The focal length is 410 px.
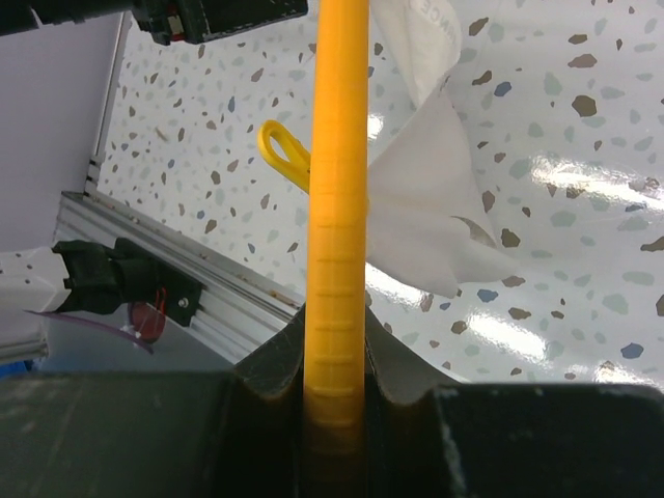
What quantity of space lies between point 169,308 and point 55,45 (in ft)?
1.545

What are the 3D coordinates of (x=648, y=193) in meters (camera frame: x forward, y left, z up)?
(0.326, -0.250, 0.050)

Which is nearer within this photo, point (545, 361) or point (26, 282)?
point (545, 361)

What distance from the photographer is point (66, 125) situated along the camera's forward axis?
707 mm

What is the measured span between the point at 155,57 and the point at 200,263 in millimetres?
331

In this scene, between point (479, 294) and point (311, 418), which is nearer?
point (311, 418)

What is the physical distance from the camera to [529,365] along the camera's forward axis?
371 mm

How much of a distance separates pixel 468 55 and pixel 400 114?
0.084 meters

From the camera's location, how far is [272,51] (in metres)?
0.510

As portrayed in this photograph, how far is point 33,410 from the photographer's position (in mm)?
34

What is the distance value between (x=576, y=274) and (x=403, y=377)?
0.338 metres

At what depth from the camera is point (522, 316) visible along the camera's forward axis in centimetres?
37.4

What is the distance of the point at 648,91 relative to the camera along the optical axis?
32.5 centimetres

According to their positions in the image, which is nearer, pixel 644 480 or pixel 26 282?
pixel 644 480

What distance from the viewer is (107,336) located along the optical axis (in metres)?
0.689

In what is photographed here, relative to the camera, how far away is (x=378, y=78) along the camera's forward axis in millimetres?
441

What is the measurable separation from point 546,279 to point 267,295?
318 millimetres

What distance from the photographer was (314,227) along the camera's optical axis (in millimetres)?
75

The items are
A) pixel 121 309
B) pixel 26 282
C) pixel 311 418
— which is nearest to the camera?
pixel 311 418

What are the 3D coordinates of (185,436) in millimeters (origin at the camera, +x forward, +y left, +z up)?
(33, 13, -15)

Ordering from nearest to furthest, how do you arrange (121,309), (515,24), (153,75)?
(515,24)
(153,75)
(121,309)

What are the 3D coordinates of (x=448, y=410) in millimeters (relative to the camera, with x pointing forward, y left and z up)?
(34, -9, -13)
